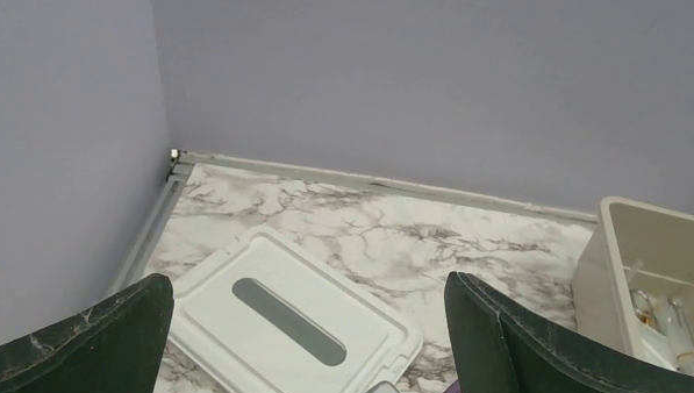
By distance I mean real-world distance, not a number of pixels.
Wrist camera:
> What distance separates the point at (x=76, y=11) from the point at (x=535, y=50)? Reply in plain English.
It comes to 56 cm.
> What distance separates the point at (x=152, y=261) from the point at (x=41, y=163)? Reply in plain English.
It comes to 22 cm.
> What distance separates the point at (x=369, y=369) from the point at (x=669, y=244)? Reply in plain English.
It comes to 45 cm.
> which of the point at (x=41, y=163) and the point at (x=669, y=244) does the camera see from farther away
Reply in plain English.
Probably the point at (x=669, y=244).
> Which is farther out, the point at (x=262, y=14) or the point at (x=76, y=11)? Reply in plain English.
The point at (x=262, y=14) is the farther one.
